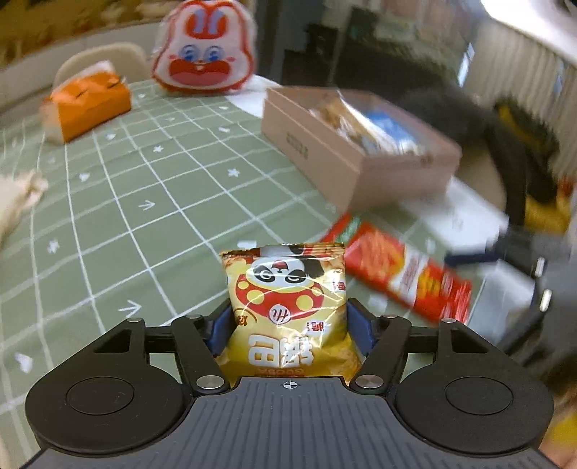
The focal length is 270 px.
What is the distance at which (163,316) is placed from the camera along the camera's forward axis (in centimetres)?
15.2

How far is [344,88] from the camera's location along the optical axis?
2013 mm

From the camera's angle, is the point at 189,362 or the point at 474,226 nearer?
the point at 189,362

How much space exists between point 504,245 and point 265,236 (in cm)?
21.3

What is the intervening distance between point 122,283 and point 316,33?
2.407 m

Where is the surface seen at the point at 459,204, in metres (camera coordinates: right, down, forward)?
(0.234, -0.048, 0.318)

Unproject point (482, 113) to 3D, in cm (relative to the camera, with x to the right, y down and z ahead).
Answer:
(49.5, -32.1, 50.2)

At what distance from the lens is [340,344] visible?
0.375 ft

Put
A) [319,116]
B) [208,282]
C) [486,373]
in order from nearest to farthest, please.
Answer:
[486,373], [208,282], [319,116]

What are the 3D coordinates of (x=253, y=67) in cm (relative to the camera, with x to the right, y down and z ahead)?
(-7.2, -34.2, 45.6)

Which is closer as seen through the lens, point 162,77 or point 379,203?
point 379,203

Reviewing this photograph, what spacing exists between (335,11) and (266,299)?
2.481 m

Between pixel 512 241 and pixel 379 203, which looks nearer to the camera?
pixel 512 241

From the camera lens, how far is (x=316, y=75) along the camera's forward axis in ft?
6.556

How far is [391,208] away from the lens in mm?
274

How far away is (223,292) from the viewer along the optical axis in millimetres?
174

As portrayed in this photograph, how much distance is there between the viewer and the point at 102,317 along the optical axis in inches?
5.51

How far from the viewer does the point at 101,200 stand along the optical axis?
21.6cm

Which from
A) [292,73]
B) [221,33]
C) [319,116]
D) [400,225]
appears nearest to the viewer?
[400,225]

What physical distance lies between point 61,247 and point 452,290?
334 millimetres

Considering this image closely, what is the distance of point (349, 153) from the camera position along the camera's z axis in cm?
22.4

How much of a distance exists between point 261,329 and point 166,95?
52.0 centimetres

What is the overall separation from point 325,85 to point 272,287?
2420 mm
